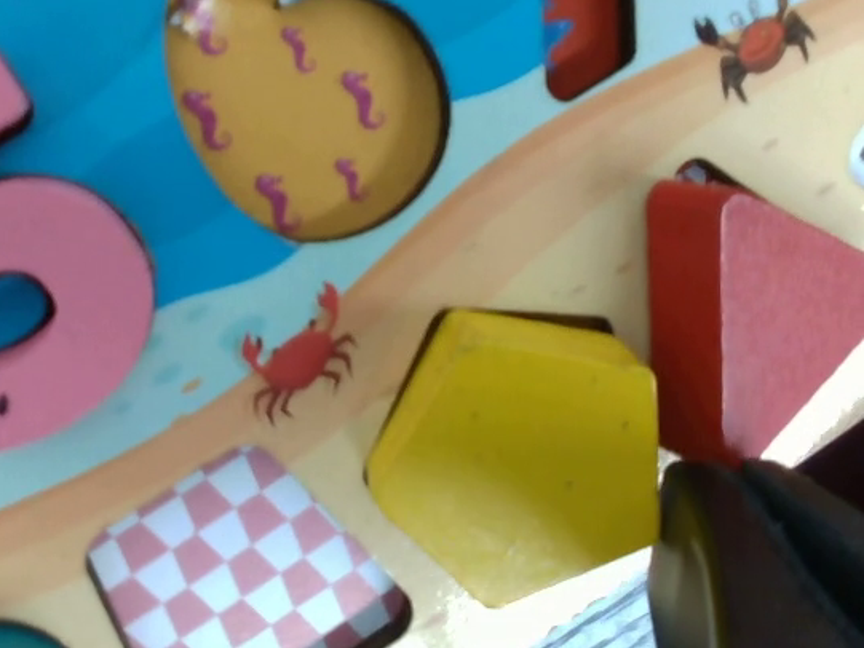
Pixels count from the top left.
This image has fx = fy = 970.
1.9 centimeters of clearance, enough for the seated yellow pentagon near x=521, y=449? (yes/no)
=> No
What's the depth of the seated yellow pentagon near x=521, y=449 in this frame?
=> 4.3 inches.
